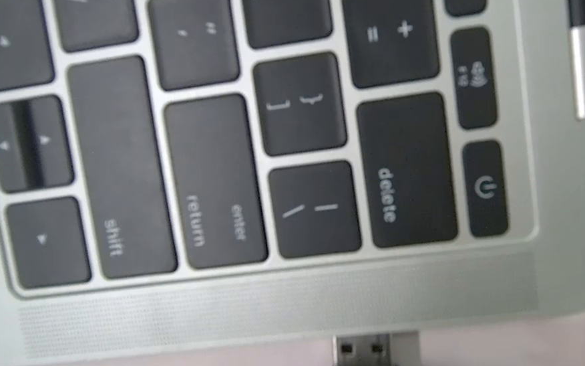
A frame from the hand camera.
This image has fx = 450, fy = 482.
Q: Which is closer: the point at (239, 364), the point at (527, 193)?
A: the point at (527, 193)
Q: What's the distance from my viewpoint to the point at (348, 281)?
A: 8.8 cm
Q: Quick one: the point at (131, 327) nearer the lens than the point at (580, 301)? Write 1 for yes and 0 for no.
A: 0
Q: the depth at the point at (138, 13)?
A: 8.9 cm
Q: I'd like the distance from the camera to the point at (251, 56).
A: 8.5 cm
